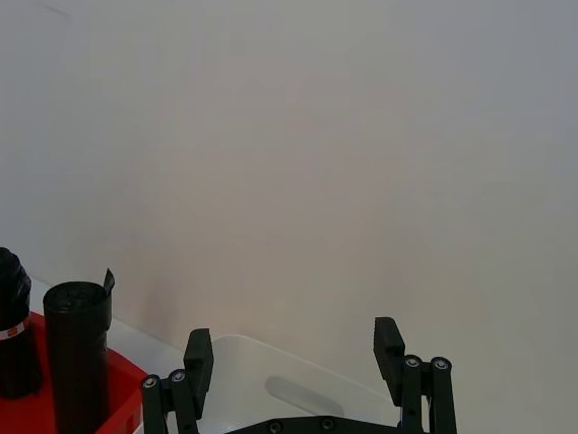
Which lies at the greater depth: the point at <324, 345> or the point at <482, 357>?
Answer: My answer is the point at <324, 345>.
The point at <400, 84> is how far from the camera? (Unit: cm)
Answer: The point at <400, 84> sits about 28.9 cm away.
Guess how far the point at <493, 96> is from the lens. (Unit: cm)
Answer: Looks like 27.0 cm.
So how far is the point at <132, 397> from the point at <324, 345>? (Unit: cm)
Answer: Somewhere around 18.7 cm.
